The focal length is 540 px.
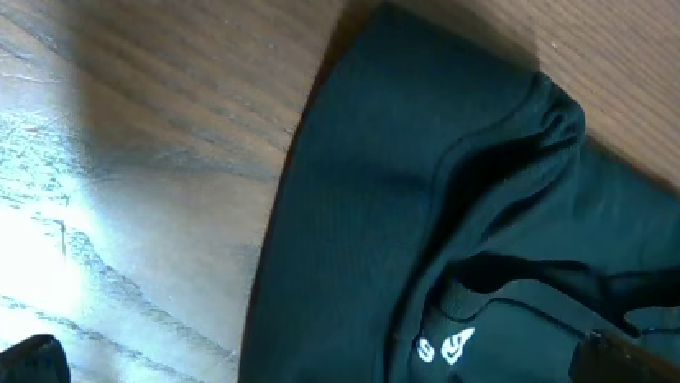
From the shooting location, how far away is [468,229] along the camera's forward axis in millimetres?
212

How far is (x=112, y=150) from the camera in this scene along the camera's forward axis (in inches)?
6.93

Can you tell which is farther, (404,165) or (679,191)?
(679,191)

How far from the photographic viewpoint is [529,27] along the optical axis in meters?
0.22

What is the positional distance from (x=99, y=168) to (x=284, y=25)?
0.08 meters

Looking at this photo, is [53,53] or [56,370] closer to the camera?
[56,370]

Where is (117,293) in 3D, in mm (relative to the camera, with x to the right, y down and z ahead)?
(-80, 36, 189)

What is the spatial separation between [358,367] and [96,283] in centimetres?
10.6

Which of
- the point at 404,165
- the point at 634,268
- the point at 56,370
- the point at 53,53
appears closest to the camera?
the point at 56,370

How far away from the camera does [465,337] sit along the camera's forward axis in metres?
0.22

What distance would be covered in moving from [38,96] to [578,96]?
214mm

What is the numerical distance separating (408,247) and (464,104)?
59 mm

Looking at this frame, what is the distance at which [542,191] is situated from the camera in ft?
0.72

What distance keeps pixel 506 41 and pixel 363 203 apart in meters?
0.09

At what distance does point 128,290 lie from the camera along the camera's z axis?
0.19 meters

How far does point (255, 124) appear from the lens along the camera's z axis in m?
0.19

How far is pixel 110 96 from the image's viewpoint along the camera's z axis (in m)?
0.17

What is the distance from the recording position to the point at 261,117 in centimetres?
19.1

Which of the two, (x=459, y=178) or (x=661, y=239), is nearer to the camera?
(x=459, y=178)

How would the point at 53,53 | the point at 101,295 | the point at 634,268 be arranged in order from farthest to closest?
the point at 634,268 → the point at 101,295 → the point at 53,53

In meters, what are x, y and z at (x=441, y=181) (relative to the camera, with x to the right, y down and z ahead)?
(0.039, -0.004, 0.212)

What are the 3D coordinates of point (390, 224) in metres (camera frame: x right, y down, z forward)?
(0.019, 0.013, 0.210)

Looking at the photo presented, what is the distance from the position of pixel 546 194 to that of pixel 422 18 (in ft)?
0.28
